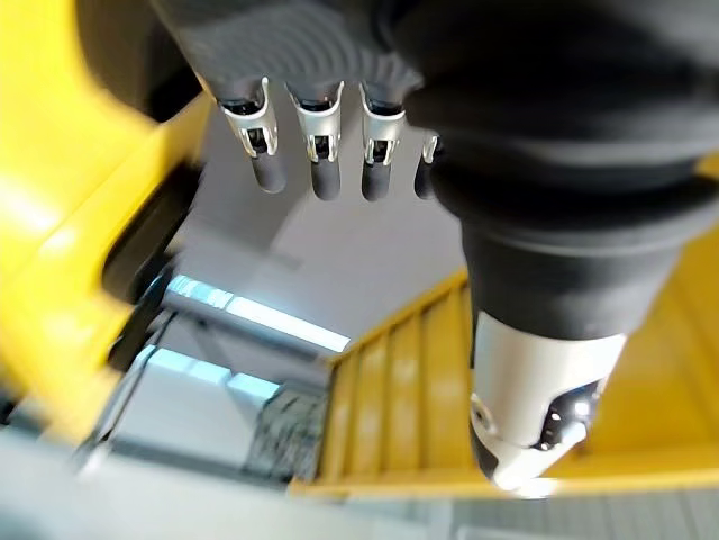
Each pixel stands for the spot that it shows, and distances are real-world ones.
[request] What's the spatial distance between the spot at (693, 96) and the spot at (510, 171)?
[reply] approximately 0.028 m
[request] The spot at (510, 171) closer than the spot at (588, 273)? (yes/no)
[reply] yes
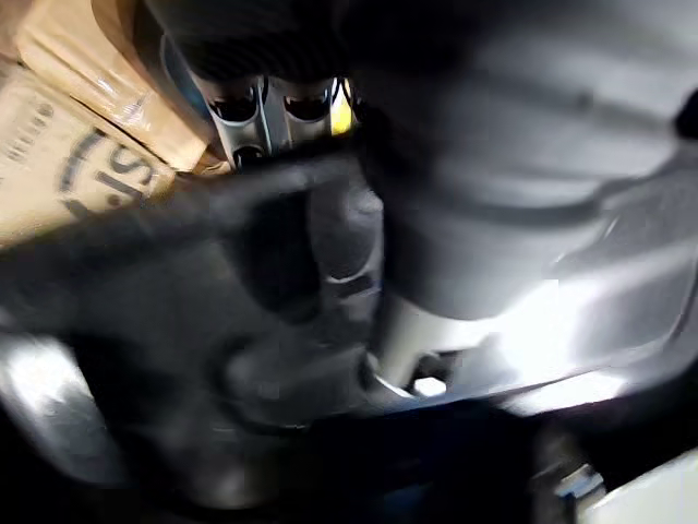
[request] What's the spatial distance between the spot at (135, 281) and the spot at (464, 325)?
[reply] approximately 0.111 m
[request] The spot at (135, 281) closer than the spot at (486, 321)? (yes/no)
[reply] no
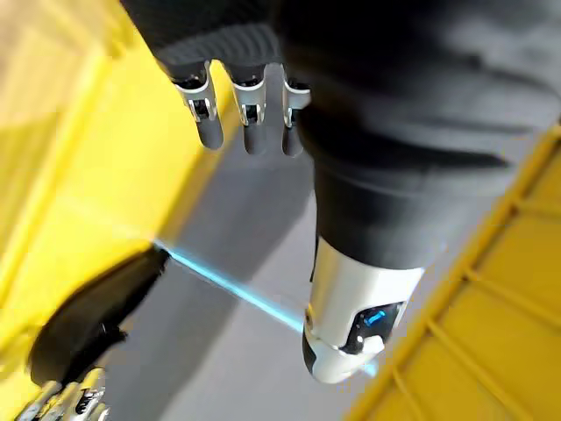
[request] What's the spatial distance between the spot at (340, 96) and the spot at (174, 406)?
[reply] approximately 1.216 m
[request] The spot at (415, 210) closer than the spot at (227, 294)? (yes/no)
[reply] yes
